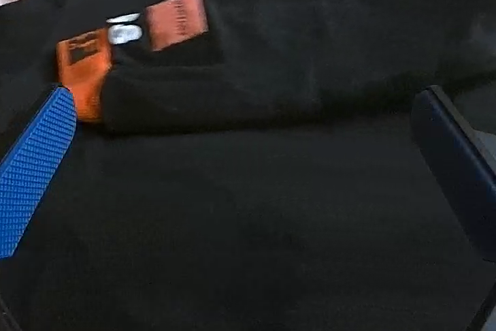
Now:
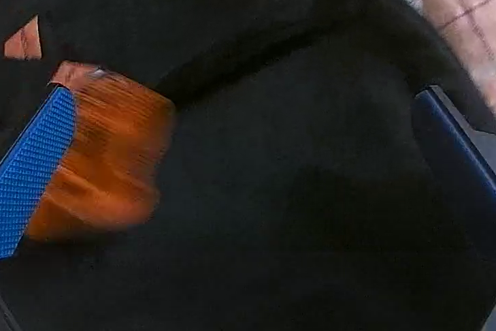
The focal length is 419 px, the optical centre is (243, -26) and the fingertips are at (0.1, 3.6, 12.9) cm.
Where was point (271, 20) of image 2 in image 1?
[475, 51]
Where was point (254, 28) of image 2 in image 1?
[459, 57]
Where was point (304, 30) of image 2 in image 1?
out of view
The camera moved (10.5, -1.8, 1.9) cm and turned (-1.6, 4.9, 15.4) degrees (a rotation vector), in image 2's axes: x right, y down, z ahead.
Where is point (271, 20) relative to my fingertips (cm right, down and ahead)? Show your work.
In image 1: (475, 51)
Lens distortion: too large to triangulate
Estimated depth ≈ 19.5 cm
Right of the camera = (x − centre x) × depth / focal length = (271 − 243) × 19.5 / 419 = 1.3 cm
Down from the camera = (y − centre y) × depth / focal length = (20 − (-26)) × 19.5 / 419 = 2.1 cm
Offset = (right, down, depth) − fingertips = (1.3, 2.1, 19.5) − (0.1, 3.6, 12.9) = (1.2, -1.5, 6.6) cm
If I closed now, would that point be between the fingertips? no
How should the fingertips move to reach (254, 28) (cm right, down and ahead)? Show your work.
In image 1: (459, 57)
Lens distortion: too large to triangulate
Estimated depth ≈ 19.5 cm
Right of the camera = (x − centre x) × depth / focal length = (254 − 243) × 19.5 / 419 = 0.5 cm
Down from the camera = (y − centre y) × depth / focal length = (28 − (-26)) × 19.5 / 419 = 2.5 cm
Offset = (right, down, depth) − fingertips = (0.5, 2.5, 19.5) − (0.1, 3.6, 12.9) = (0.4, -1.1, 6.6) cm
If I closed now, would that point be between the fingertips? no
